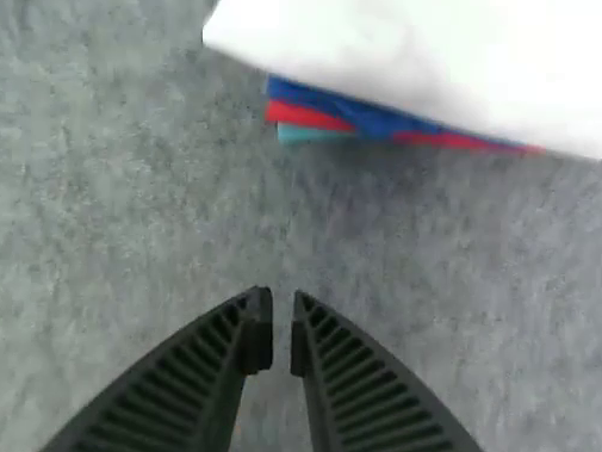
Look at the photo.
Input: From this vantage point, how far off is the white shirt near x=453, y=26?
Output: 6.5 inches.
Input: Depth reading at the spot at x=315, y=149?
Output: 9.2 inches.
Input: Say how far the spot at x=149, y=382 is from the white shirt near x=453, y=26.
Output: 5.3 inches.
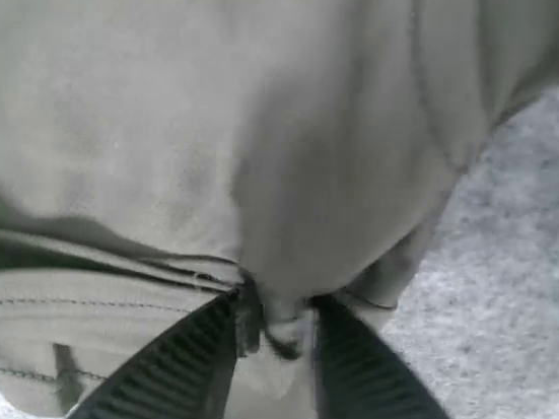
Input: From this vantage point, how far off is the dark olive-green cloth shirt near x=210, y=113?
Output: 4.0 inches.
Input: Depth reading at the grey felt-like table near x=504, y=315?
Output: 5.1 inches.
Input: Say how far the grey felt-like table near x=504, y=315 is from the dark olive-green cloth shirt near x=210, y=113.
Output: 3.9 inches.
